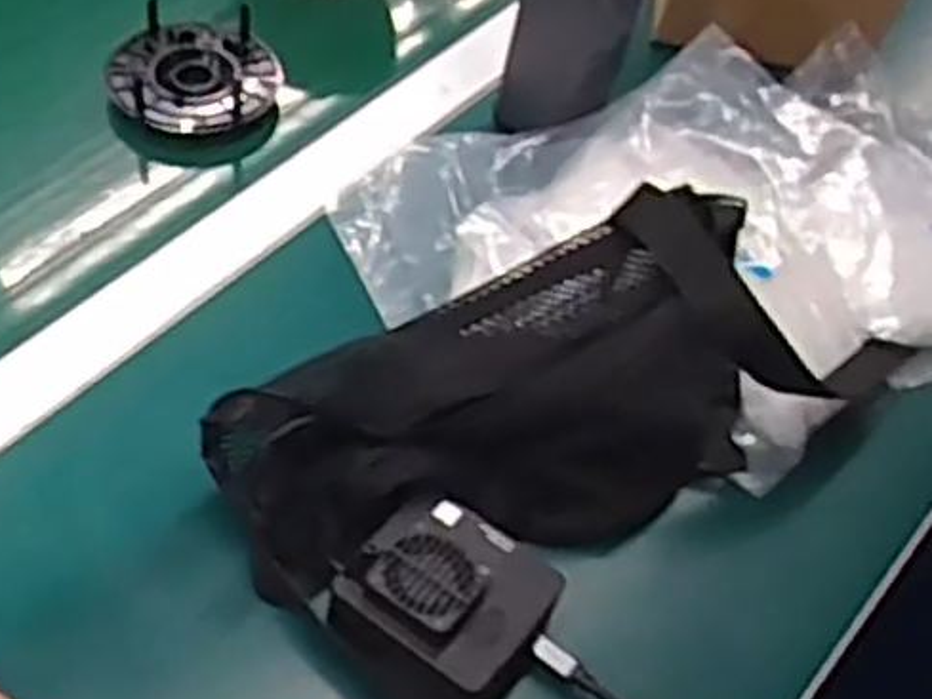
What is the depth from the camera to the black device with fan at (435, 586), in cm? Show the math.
Edge pixels: (376, 532), (528, 651)
Physical size parallel to the image plane: about 8.3 cm
Apparent size = sqrt((528 - 376)^2 + (651 - 532)^2) = 193 px
Focal length: about 1220 px
Distance from the camera = focal length * physical size / apparent size = 1220 * 8.3 / 193 = 52.5 cm
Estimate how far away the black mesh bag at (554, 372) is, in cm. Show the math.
Edge pixels: (204, 458), (905, 354)
Physical size parallel to the image plane: about 32.6 cm
Apparent size = sqrt((905 - 204)^2 + (458 - 354)^2) = 709 px
Distance from the camera = focal length * physical size / apparent size = 1220 * 32.6 / 709 = 56.1 cm
